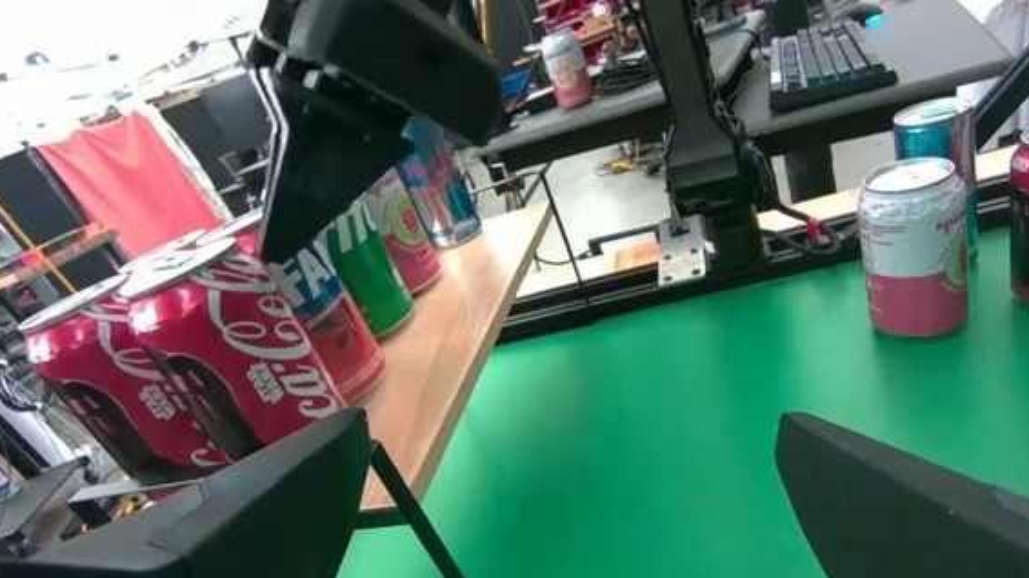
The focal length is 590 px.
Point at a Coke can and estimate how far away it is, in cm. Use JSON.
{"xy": [215, 326], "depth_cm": 26.5}
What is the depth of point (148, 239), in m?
4.389
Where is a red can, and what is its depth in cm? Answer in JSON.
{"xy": [89, 360], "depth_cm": 28.3}
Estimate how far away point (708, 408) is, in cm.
46.8
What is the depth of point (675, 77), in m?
0.518
